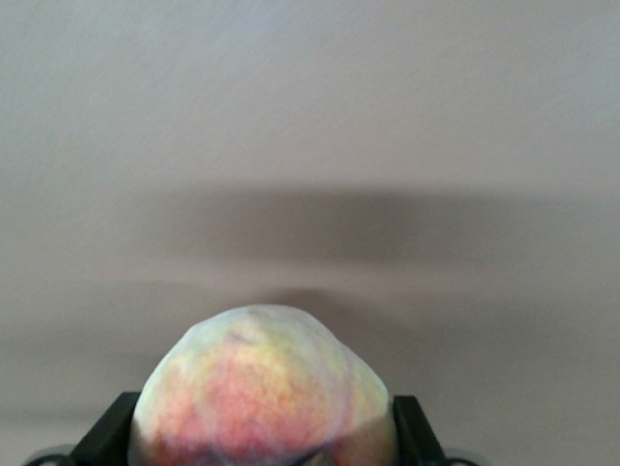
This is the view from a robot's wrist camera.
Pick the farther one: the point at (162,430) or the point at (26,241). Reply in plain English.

Of the point at (162,430) and the point at (26,241), the one farther from the camera is the point at (26,241).

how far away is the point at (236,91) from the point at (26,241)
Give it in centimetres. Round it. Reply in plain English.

The distance separating the point at (26,241) and the point at (236,91) is roughly 11 centimeters.

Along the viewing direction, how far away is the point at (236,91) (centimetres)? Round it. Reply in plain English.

The point at (236,91) appears at a camera distance of 18 centimeters.

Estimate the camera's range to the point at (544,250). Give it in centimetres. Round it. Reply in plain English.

The point at (544,250) has a depth from the camera of 20 centimeters.

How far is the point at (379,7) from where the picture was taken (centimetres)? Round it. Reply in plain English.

The distance from the camera to the point at (379,7) comes out to 18 centimeters.

